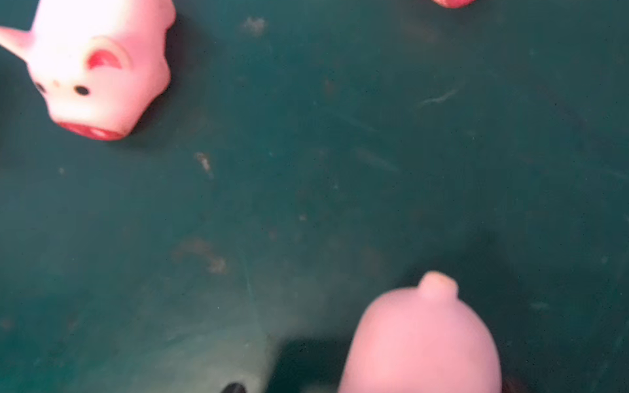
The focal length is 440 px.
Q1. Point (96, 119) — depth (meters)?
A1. 0.118 m

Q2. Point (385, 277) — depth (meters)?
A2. 0.111 m

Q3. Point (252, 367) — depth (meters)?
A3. 0.116 m

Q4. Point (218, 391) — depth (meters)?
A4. 0.117 m

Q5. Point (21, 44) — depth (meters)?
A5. 0.114 m

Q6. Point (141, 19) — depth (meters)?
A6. 0.115 m

